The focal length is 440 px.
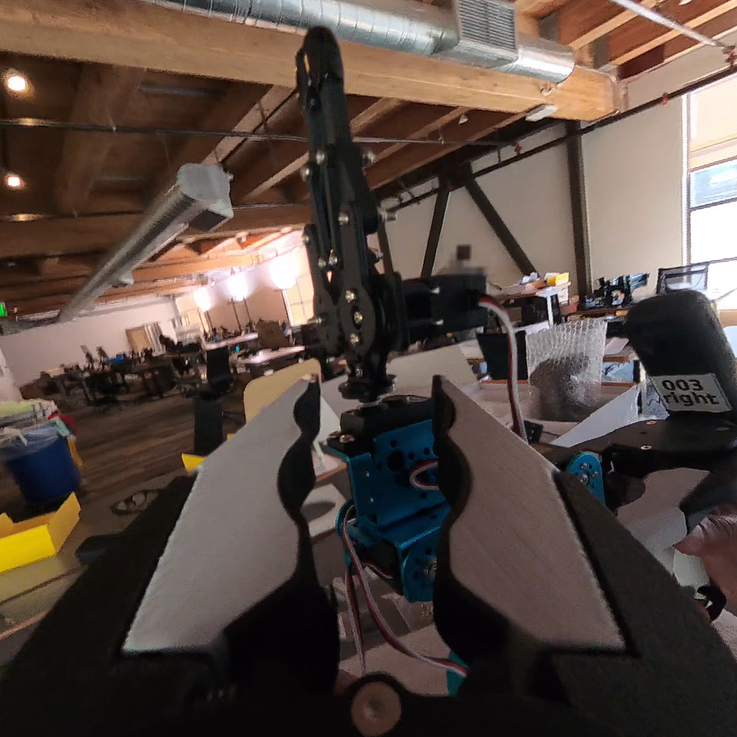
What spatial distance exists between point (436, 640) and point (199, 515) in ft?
1.17

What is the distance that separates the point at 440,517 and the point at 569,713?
0.12 meters

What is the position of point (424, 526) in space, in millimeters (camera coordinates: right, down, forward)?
(21, 61, 159)

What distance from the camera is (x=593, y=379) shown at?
2.282 ft

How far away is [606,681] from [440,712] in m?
0.02

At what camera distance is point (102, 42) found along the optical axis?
2.43 metres

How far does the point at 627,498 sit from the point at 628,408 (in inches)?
16.98

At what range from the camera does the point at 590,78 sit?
5163mm

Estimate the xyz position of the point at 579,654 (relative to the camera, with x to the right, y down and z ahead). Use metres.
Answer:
(0.029, 0.040, 0.056)

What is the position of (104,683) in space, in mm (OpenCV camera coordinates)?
(-34, 41, 54)

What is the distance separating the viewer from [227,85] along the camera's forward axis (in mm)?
4533

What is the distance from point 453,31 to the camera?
315.7 cm

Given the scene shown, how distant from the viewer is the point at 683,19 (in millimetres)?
4379

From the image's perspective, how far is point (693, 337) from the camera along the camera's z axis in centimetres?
24.7

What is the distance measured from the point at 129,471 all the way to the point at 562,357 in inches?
208.34

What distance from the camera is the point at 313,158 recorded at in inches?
6.19

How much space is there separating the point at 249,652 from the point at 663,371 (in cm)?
29.3

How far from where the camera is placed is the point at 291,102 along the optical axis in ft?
16.74
